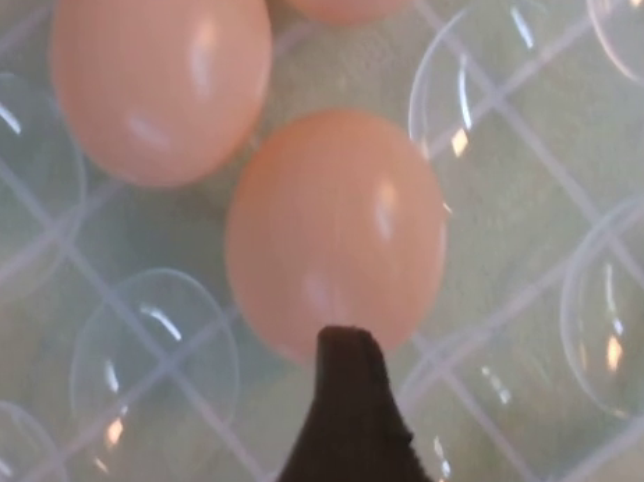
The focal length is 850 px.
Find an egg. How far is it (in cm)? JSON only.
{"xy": [161, 34], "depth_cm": 15.6}
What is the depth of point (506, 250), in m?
0.193
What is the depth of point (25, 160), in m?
0.195
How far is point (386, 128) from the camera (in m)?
0.165
